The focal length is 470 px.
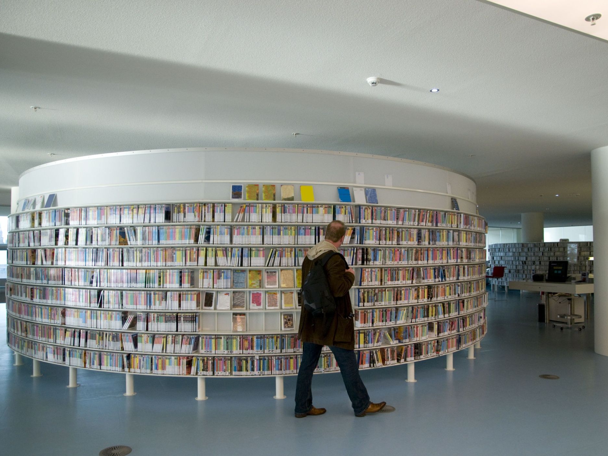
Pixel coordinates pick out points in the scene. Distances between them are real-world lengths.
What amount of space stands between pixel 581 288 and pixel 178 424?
802cm

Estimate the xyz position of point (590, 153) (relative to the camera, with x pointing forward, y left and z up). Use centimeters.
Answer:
(700, -435, 112)

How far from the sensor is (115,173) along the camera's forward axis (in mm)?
5039

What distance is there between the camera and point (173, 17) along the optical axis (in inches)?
125

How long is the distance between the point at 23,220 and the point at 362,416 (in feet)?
15.7

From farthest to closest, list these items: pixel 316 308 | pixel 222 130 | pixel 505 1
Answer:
pixel 222 130, pixel 316 308, pixel 505 1

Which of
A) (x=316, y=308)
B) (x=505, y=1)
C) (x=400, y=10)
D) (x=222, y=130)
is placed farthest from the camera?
(x=222, y=130)

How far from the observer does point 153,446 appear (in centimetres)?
362

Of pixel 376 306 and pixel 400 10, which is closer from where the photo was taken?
pixel 400 10

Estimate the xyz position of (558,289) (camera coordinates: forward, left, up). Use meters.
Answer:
(8.99, -4.97, -1.20)

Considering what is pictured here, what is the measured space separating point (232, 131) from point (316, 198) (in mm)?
1773

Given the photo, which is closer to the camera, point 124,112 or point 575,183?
point 124,112

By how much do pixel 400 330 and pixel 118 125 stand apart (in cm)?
420

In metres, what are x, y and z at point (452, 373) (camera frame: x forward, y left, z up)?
(5.68, -1.82, -1.78)

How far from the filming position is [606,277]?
6507 mm

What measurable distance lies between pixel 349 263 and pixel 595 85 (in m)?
2.90

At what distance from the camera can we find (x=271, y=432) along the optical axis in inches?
153

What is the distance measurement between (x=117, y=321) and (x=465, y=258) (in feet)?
14.3

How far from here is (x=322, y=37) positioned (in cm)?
345

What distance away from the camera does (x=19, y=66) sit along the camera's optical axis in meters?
3.95

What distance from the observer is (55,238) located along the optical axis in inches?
212

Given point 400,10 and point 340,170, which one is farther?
point 340,170

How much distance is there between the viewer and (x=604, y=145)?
21.5ft
